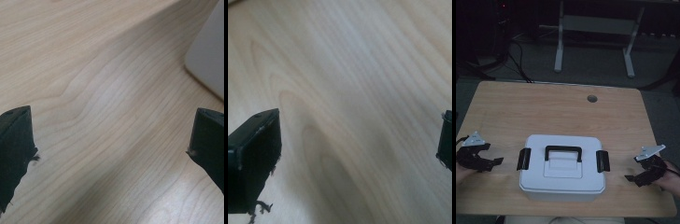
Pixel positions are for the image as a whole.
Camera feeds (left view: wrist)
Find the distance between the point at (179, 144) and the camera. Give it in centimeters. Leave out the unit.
16.4

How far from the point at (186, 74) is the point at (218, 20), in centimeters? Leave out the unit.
5.6

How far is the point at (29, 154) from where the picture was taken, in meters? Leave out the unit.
0.092

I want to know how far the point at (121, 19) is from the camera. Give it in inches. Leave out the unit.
9.1

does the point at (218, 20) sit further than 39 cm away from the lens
no

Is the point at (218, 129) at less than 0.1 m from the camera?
yes

